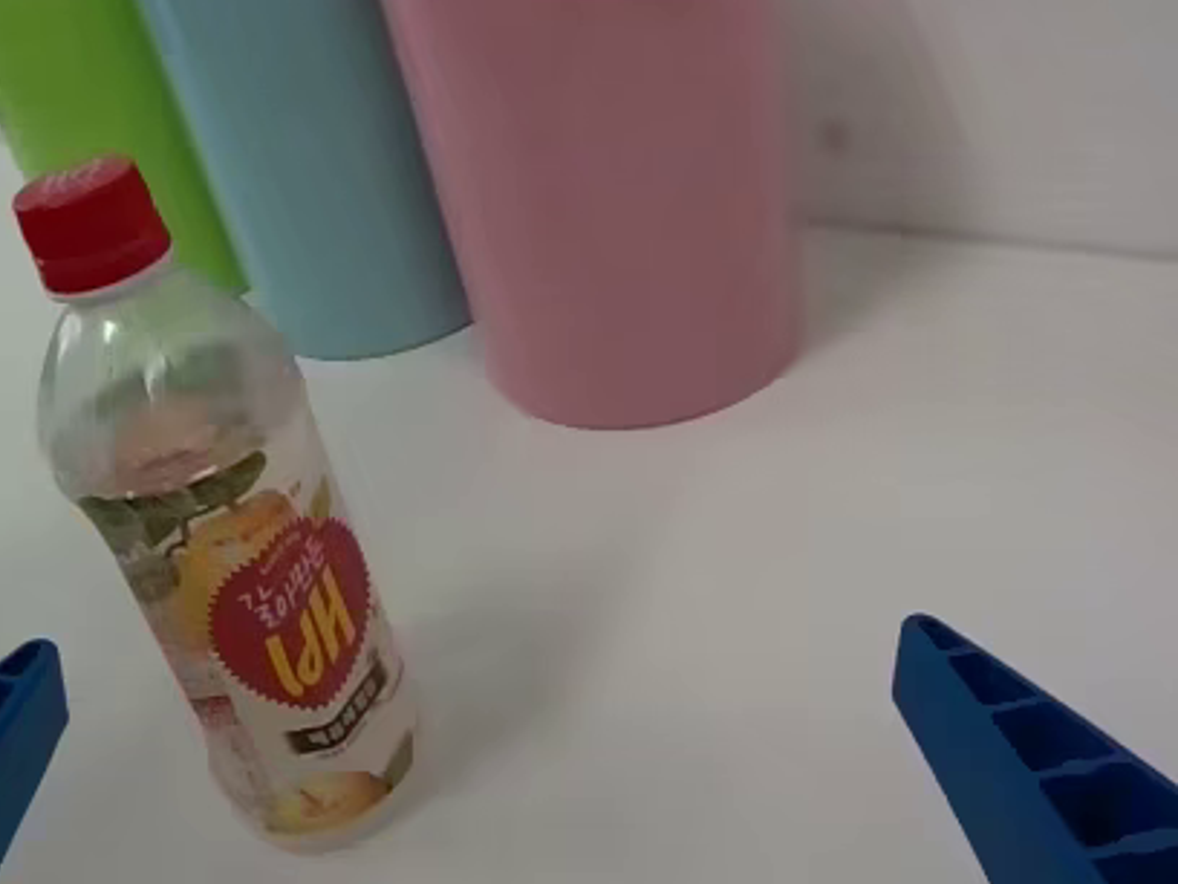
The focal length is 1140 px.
> I'm wondering whether the bottle is less wide than 5 in. (Y/N)
Y
> Along the viewing direction, how far away is the bottle?
11.1 in
